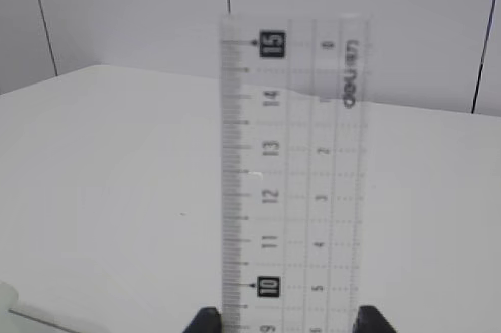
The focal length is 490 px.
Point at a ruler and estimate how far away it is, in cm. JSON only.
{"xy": [292, 196], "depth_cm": 10.9}
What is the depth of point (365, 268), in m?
0.393
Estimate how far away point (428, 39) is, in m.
0.701
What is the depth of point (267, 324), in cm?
11.6
